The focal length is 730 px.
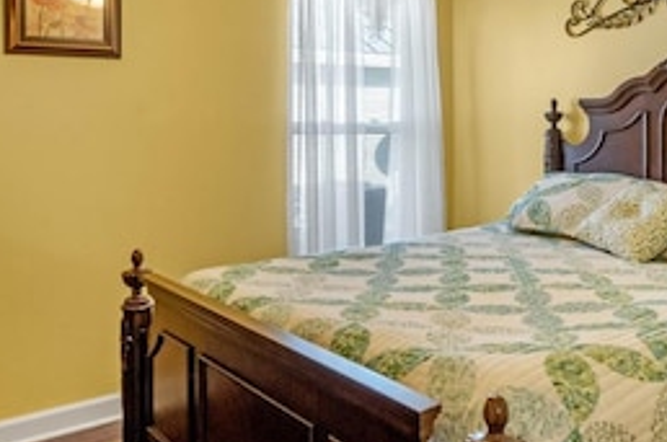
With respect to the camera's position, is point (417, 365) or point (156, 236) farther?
point (156, 236)

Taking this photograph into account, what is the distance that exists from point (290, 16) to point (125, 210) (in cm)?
127

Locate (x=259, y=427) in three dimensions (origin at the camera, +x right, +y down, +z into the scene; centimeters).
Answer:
(-18, 52, 202)

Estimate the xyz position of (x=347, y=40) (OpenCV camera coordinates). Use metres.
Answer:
(0.08, -1.00, 3.93)

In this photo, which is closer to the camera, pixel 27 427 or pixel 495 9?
pixel 27 427

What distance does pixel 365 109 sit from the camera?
4085 millimetres

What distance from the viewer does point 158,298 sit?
2507 mm

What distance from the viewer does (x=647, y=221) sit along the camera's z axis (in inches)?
107

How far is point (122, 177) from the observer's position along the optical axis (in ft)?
11.2

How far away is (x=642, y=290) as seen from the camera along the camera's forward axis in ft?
7.39

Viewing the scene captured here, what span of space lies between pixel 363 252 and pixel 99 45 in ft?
5.01

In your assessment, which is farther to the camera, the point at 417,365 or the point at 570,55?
the point at 570,55

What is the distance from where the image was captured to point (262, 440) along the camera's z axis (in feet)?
6.63

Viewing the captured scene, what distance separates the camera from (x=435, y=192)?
436 centimetres

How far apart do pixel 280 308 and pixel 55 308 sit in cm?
157

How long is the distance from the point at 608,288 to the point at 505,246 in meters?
0.73

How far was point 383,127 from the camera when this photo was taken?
13.6ft

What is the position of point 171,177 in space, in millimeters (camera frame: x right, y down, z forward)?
(-756, -228, 3555)

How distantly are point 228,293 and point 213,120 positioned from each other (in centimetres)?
152

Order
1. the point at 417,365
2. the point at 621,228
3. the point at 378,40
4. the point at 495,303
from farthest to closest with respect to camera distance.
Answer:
the point at 378,40 → the point at 621,228 → the point at 495,303 → the point at 417,365

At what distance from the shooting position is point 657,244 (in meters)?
2.67

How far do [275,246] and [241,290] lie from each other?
1.58m

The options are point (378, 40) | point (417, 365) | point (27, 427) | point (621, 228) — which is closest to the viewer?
point (417, 365)
